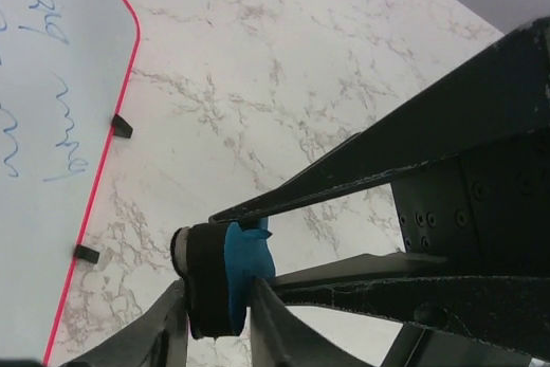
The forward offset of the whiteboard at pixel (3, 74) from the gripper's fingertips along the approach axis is 0.221m.
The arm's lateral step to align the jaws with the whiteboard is 0.169m left.
